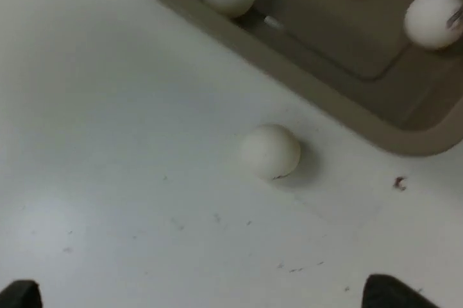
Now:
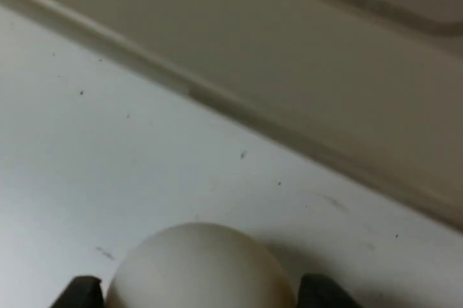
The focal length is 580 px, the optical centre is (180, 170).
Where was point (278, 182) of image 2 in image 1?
[297, 117]
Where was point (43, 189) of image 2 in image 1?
[213, 107]
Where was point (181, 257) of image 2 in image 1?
[263, 126]
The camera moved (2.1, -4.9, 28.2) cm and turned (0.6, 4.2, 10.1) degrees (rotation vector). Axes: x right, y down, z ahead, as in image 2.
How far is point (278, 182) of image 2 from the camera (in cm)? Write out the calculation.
In image 1: (297, 117)
Lens distortion: small
Without the rotation = (297, 117) rotated by (-0.6, -4.2, -10.1) degrees = (243, 108)
Parallax in y = 108 - 182 = -74 px
Pixels from centre = 108 - 170 = -62 px
Depth = (focal length × move down - pixels from centre × move ahead) / parallax = (580 × (-4.9) - (-62) × 28.2) / (-74) = (-2842 - (-1748.4)) / (-74) = -1093.6 / (-74) = 14.8 cm
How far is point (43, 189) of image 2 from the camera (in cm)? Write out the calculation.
In image 1: (213, 107)
Lens distortion: small
Without the rotation = (213, 107) rotated by (-0.6, -4.2, -10.1) degrees = (160, 112)
Parallax in x = 160 - 43 = 117 px
Pixels from centre = 160 - 180 = -20 px
Depth = (focal length × move right - pixels from centre × move ahead) / parallax = (580 × 2.1 - (-20) × 28.2) / 117 = (1218 - (-564)) / 117 = 1782 / 117 = 15.2 cm
